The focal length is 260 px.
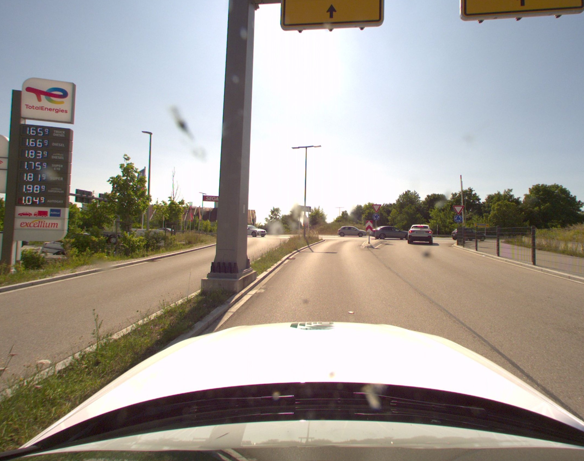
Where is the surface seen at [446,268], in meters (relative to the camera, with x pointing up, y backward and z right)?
(-1.25, -8.52, 5.15)

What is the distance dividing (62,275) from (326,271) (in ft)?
23.4

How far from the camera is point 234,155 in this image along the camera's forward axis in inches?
244

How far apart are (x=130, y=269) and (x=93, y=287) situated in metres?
2.53

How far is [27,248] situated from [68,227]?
2214 millimetres

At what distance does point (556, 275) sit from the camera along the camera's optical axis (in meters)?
7.21

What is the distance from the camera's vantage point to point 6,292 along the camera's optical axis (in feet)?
19.5

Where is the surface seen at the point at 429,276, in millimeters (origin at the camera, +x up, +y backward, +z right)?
(-1273, -7246, 3894)

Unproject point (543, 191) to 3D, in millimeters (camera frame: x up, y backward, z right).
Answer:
(9044, -58318, 59298)

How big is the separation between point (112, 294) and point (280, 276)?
12.8 ft

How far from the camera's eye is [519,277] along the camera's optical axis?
6872 millimetres

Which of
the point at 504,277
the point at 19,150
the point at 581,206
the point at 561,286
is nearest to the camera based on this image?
the point at 561,286

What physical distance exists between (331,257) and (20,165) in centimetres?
1141

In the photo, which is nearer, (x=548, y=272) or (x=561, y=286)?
(x=561, y=286)

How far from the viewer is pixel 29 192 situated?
9175 mm

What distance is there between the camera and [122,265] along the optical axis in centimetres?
944

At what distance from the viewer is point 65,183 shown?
30.6 feet

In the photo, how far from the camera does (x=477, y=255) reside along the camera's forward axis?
468 inches

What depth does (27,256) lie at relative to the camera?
33.5 feet

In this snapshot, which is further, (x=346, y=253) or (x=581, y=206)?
(x=581, y=206)

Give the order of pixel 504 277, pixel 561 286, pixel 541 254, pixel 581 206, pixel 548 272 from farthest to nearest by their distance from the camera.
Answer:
pixel 581 206, pixel 541 254, pixel 548 272, pixel 504 277, pixel 561 286

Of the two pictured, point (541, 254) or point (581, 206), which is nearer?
point (541, 254)

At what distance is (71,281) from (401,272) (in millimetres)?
8891
